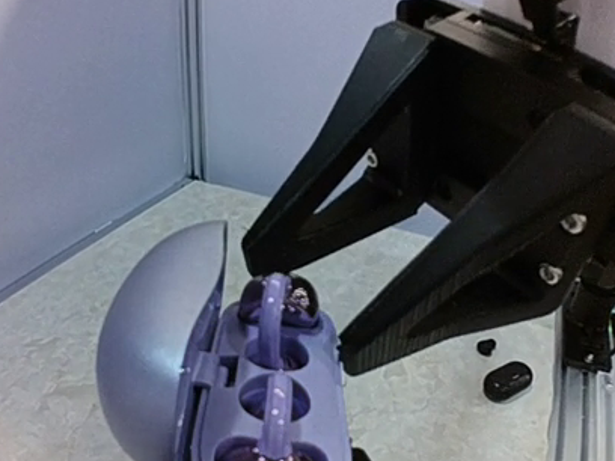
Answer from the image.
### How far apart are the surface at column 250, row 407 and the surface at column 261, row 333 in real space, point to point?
approx. 0.6 inches

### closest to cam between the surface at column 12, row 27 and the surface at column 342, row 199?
the surface at column 342, row 199

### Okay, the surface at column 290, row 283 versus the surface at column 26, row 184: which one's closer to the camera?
the surface at column 290, row 283

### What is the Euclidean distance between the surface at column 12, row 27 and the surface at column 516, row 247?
approx. 27.4 inches

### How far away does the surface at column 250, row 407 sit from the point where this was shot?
approx. 3.5 inches

